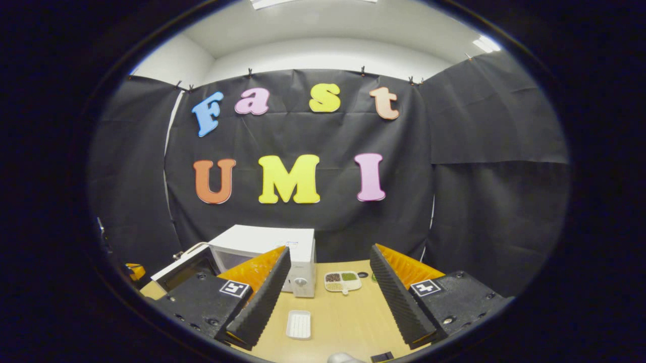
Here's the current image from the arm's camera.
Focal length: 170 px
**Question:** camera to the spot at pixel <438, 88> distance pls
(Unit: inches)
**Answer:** I'd estimate 26.9 in.

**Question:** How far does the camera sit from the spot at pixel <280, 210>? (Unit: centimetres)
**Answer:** Estimated at 90.3 cm.

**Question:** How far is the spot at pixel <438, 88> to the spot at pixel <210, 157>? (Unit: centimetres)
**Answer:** roughly 157.2 cm

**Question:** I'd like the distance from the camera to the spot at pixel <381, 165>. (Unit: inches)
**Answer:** I'd estimate 35.3 in.

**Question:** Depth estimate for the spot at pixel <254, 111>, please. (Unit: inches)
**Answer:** Somewhere near 33.1 in.

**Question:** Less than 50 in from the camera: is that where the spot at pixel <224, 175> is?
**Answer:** Yes.

